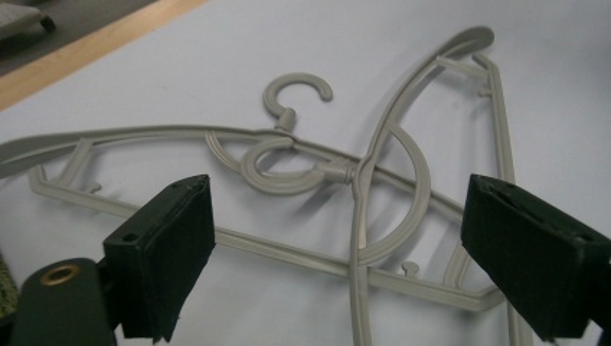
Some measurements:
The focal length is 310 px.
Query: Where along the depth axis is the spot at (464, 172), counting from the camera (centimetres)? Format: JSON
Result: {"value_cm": 24.4}
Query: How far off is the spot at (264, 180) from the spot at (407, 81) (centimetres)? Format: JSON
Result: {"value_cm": 16.2}
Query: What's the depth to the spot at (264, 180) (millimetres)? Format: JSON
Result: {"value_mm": 215}
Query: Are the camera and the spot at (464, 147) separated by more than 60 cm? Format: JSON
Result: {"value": false}
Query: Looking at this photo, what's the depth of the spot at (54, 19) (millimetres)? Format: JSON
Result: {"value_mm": 1461}
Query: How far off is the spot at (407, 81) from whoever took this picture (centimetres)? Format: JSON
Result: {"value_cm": 28.0}
